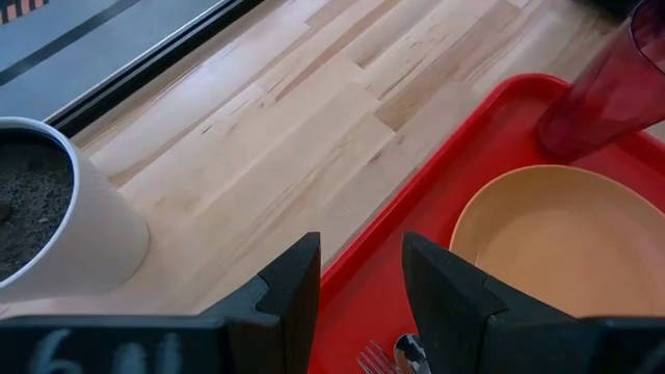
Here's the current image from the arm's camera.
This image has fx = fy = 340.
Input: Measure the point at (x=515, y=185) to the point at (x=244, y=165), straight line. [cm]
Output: 29.7
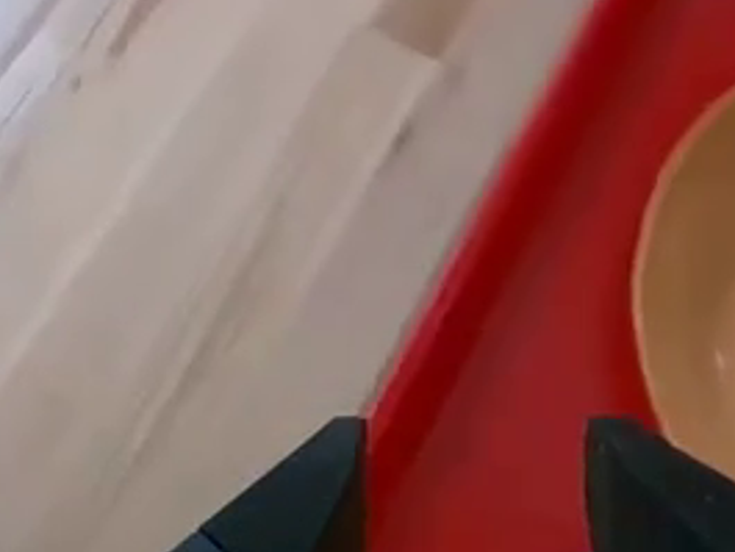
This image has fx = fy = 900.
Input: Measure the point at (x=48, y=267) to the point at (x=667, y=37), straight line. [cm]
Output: 29.4
